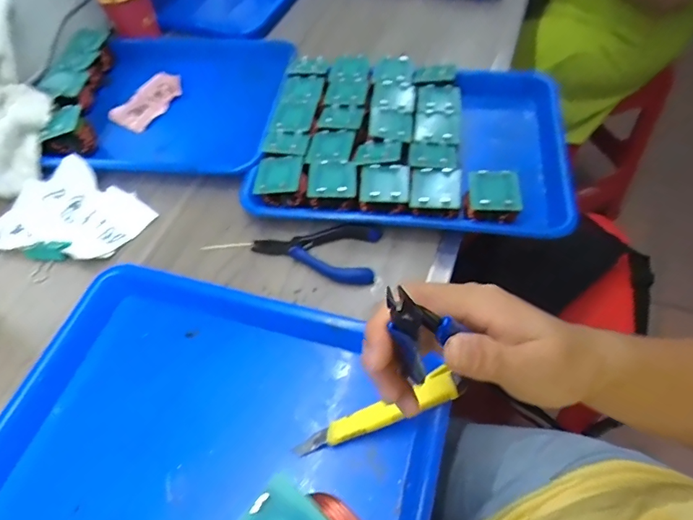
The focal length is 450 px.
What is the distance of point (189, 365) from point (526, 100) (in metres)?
0.494

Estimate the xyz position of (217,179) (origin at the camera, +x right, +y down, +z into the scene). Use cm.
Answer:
(-14.3, -9.0, 50.4)

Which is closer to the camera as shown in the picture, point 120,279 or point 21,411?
point 21,411

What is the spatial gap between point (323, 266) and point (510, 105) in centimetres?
32.9

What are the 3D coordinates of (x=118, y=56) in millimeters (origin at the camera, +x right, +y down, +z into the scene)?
(-335, -300, 668)

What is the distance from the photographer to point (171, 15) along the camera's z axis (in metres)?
0.745

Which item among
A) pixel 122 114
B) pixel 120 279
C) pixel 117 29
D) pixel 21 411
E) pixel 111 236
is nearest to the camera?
pixel 21 411

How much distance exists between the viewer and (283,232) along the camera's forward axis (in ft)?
1.539

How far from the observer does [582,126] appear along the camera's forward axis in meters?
1.017

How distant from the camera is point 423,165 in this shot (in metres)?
0.445

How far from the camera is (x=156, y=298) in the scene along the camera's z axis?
41.7cm

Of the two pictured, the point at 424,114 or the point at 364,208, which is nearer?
the point at 364,208

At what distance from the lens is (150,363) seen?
40.7cm

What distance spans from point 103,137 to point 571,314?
733mm

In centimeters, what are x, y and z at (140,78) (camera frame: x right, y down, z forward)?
(-29.6, -25.9, 65.1)

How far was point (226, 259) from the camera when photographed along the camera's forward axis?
18.33 inches

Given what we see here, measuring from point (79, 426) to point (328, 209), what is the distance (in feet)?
0.945

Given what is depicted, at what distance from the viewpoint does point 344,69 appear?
559mm

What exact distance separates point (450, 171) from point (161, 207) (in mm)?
313

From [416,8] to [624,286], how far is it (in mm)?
568

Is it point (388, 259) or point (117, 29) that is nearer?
point (388, 259)

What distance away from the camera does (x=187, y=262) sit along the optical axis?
1.552 ft

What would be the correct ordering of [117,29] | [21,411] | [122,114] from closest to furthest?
[21,411], [122,114], [117,29]
